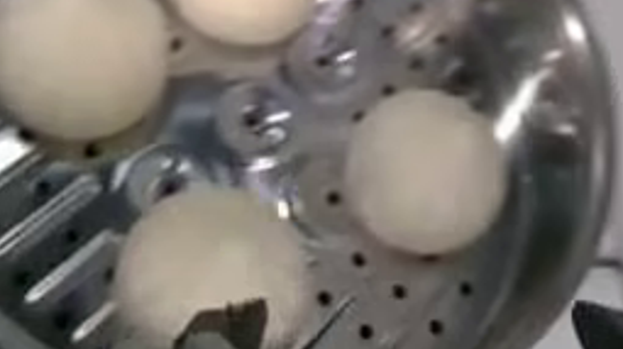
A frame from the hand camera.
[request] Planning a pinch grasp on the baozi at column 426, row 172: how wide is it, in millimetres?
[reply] About 73 millimetres.
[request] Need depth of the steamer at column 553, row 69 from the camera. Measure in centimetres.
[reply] About 37.8 centimetres.
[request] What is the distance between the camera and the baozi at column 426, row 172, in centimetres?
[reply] About 35.3 centimetres.
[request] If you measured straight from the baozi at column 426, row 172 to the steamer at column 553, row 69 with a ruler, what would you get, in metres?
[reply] About 0.080 metres.
